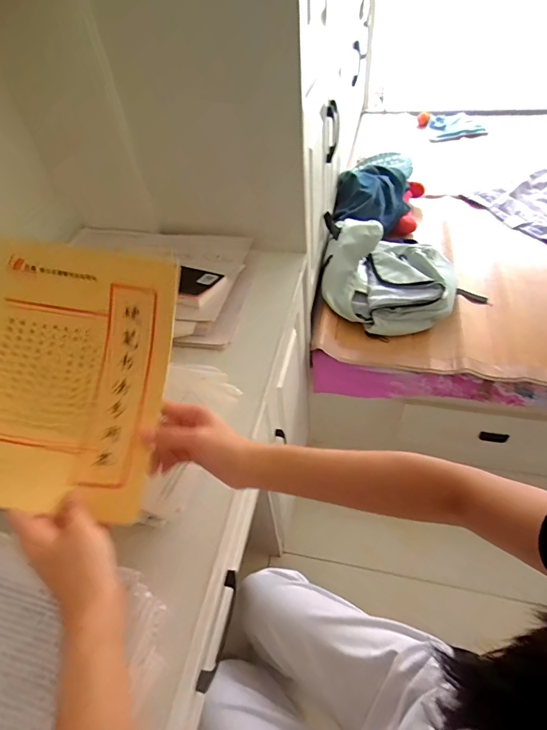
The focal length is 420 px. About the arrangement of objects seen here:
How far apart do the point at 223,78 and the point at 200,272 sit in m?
0.32

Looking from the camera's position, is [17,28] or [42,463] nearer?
[42,463]

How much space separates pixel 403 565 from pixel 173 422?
36.89 inches

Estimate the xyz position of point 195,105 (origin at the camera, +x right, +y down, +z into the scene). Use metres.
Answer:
(-0.139, -0.459, 0.738)

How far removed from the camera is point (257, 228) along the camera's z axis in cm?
86.0

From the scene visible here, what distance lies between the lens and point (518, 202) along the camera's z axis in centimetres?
150.2

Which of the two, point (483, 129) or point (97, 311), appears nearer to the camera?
point (97, 311)

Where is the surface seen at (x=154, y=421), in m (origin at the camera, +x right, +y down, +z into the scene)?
(-0.117, 0.056, 0.410)

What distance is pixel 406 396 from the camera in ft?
3.63

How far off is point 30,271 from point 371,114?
7.882 feet

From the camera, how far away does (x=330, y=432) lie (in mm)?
1328

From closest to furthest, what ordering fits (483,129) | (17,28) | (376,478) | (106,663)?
1. (106,663)
2. (376,478)
3. (17,28)
4. (483,129)

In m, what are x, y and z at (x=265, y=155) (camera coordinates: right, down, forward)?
(-0.015, -0.381, 0.760)

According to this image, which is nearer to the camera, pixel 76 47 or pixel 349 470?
pixel 349 470

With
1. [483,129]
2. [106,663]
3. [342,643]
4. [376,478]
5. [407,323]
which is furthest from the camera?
[483,129]

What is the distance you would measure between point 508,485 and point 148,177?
2.625ft

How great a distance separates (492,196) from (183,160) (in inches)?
51.98

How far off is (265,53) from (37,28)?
0.37m

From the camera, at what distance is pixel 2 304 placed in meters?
0.41

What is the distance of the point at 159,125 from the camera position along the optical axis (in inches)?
30.11

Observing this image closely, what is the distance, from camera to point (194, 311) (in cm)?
67.5

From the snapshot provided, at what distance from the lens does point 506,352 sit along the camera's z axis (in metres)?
1.26

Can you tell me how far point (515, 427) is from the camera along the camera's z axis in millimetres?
1107
